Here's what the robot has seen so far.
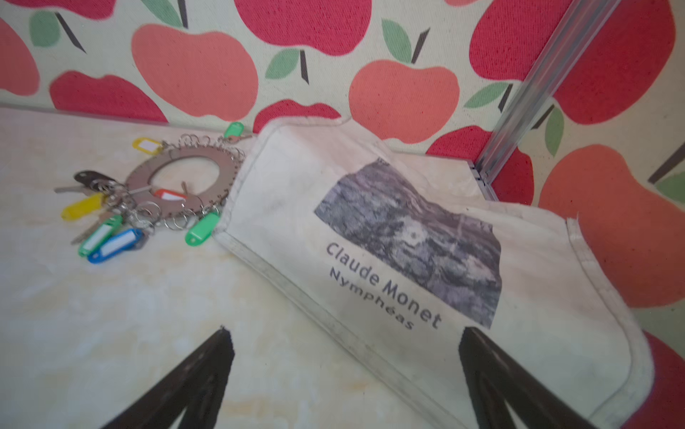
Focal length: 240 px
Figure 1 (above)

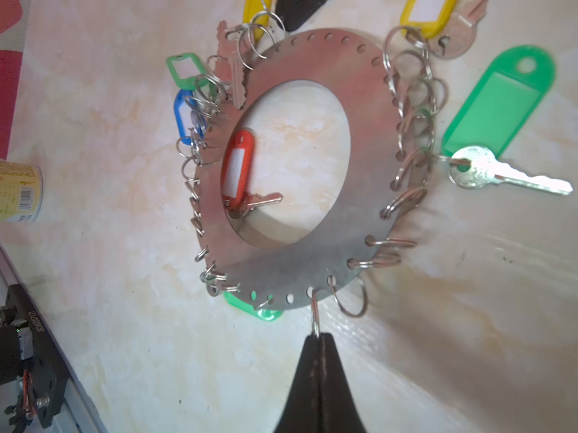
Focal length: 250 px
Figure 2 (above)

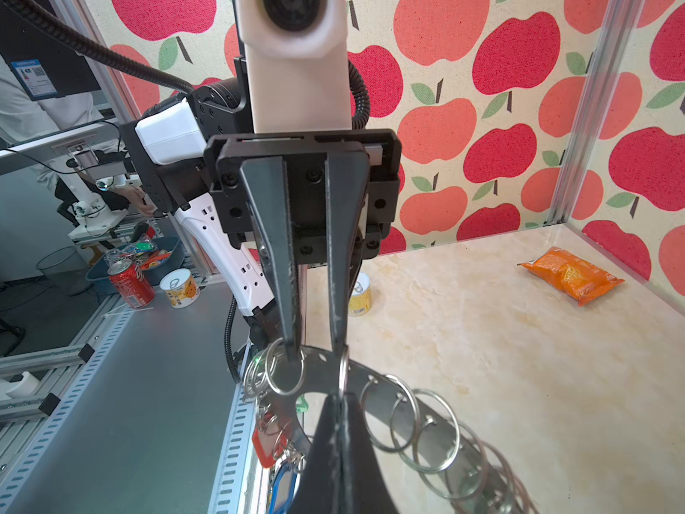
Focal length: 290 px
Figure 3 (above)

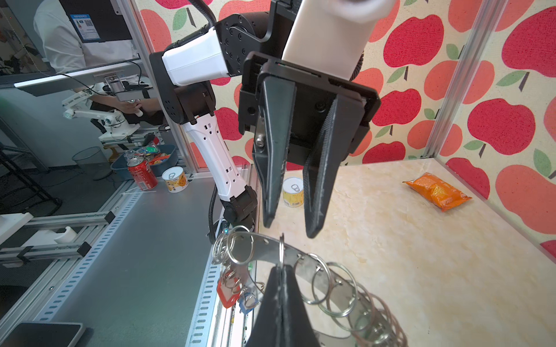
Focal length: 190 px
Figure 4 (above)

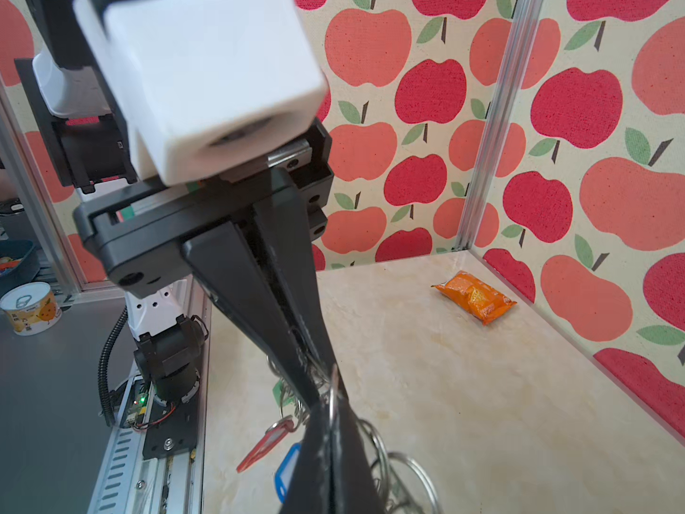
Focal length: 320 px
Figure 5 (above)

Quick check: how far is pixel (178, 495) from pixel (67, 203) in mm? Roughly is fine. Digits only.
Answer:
559
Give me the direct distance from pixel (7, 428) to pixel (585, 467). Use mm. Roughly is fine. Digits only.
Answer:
842
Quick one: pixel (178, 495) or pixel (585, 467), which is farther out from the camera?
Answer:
pixel (585, 467)
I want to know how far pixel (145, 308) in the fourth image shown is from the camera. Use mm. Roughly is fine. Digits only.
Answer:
446
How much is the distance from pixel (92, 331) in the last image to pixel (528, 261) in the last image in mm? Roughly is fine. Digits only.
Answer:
967
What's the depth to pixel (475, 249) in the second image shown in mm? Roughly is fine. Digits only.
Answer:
93
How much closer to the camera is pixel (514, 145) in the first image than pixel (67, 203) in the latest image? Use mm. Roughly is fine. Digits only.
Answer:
189
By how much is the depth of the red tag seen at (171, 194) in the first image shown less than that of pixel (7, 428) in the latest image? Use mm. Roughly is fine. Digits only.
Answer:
154
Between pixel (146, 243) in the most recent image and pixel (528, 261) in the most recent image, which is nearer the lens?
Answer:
pixel (146, 243) in the most recent image
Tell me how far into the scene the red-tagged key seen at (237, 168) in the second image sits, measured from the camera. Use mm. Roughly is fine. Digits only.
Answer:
160
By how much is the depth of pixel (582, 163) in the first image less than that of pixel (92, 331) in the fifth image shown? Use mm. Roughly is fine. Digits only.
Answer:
298
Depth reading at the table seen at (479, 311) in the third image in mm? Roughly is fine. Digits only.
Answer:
604
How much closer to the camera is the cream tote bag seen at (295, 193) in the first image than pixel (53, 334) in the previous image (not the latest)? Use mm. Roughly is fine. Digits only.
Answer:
175
